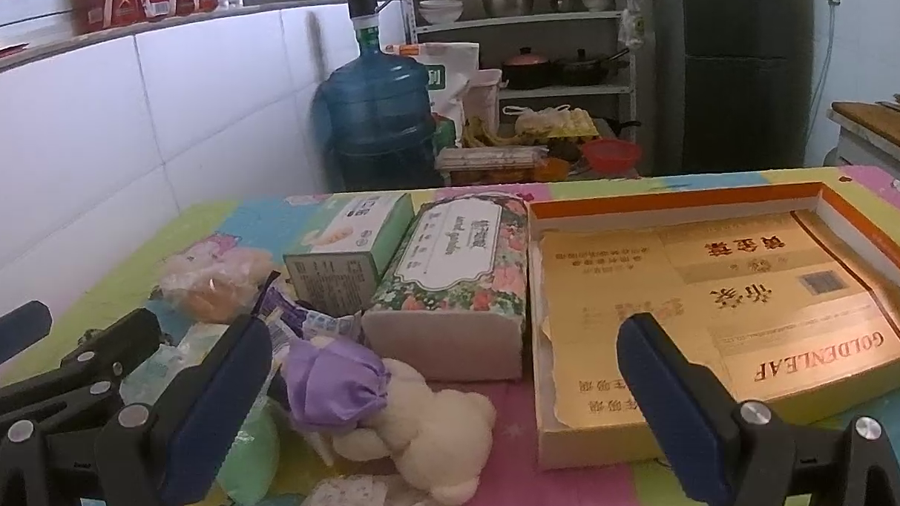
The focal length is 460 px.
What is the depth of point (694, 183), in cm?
44.0
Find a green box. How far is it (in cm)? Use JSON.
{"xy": [348, 250], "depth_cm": 27.2}
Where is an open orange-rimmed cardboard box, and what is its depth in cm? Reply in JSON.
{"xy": [734, 302], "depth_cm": 25.3}
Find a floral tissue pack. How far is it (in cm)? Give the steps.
Position in the image: (459, 280)
Opposite edges: (379, 286), (526, 286)
Span in pixels = 526 − 379 = 147 px
True span ≈ 8.1 cm
Distance from the camera = focal length × true span ÷ span in pixels = 460 × 8.1 ÷ 147 = 25.3 cm
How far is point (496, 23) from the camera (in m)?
1.91
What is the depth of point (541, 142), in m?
1.46
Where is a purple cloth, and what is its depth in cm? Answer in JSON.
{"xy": [337, 380], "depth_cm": 17.6}
